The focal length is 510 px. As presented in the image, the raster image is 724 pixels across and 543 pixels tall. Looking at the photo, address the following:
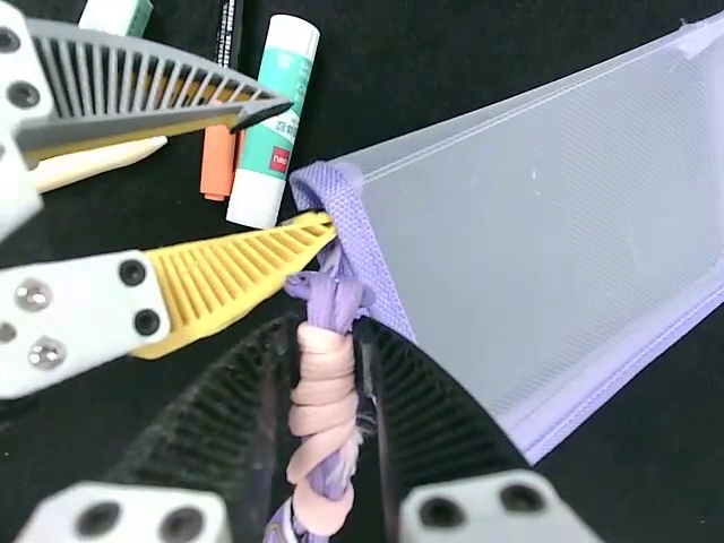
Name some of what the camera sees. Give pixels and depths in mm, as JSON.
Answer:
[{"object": "orange marker", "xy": [214, 170], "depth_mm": 204}]

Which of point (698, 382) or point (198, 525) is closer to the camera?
point (198, 525)

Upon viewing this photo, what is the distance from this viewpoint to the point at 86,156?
0.199m

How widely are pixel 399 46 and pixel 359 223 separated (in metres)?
0.110

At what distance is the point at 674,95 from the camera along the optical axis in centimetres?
23.4

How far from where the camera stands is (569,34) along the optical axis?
22.4cm

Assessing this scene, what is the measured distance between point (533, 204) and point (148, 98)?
165 mm

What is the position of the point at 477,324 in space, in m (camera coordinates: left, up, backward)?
(-0.054, -0.026, -0.225)

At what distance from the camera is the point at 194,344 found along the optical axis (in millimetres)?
222

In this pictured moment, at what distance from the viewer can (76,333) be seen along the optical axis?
0.305ft

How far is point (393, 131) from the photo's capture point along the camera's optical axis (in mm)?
219

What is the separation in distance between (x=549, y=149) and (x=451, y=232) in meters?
0.058

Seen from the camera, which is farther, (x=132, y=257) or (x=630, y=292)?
(x=630, y=292)

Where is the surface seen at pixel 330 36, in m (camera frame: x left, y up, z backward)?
(0.010, 0.094, -0.212)

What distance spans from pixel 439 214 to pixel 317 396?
4.88 inches

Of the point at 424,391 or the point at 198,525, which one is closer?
the point at 198,525

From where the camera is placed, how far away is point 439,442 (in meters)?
0.090

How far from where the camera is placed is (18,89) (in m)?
0.100
